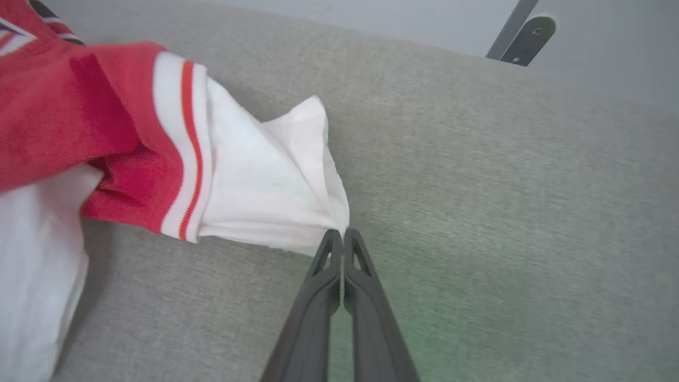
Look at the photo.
Ranking pixel [567, 262] and pixel [156, 35] by depth, the farther comes out as pixel [156, 35].
From pixel [460, 308] to pixel [137, 162] it is 17.4 centimetres.
From the viewpoint of this photo, pixel [455, 232] is 14.4 centimetres away.
